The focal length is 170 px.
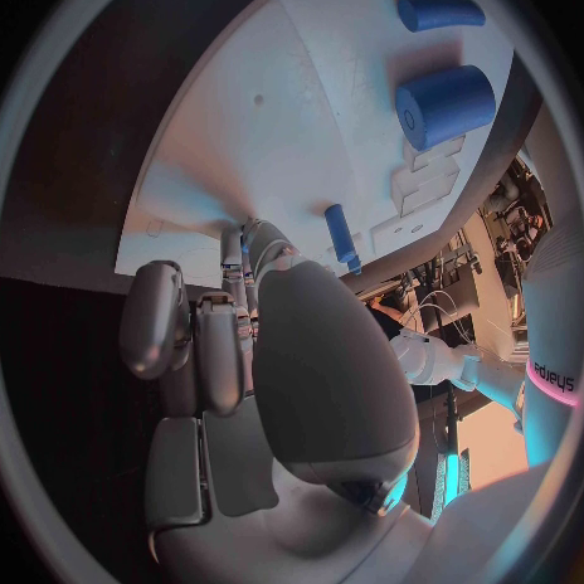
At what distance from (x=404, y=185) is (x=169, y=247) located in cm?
21.9

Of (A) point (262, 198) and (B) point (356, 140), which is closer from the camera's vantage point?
(B) point (356, 140)

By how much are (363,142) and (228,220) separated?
110 mm

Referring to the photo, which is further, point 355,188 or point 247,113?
point 355,188

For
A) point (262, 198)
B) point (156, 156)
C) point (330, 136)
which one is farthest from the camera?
point (262, 198)

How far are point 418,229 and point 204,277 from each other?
344mm

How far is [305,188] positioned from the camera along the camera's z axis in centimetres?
12.0

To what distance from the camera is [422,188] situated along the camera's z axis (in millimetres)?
119

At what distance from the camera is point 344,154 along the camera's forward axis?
0.100m

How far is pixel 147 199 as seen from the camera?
0.257 feet

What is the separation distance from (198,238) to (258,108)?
4.11 inches

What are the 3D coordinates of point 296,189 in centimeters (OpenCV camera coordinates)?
(0.3, -6.2, 11.9)

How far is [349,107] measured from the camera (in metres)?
0.070

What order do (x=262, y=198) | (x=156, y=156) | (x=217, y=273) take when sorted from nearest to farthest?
(x=156, y=156), (x=262, y=198), (x=217, y=273)

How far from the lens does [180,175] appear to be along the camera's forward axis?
0.077 m

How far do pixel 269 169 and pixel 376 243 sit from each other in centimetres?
21.1

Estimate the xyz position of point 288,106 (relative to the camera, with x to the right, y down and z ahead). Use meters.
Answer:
(-0.001, -0.074, 0.066)

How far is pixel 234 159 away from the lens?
82 millimetres

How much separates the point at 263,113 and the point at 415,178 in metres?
0.132

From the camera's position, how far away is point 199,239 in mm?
138

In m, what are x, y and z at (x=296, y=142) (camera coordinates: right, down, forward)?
(0.003, -0.071, 0.086)

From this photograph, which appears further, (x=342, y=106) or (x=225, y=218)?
(x=225, y=218)

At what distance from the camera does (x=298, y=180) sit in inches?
4.42
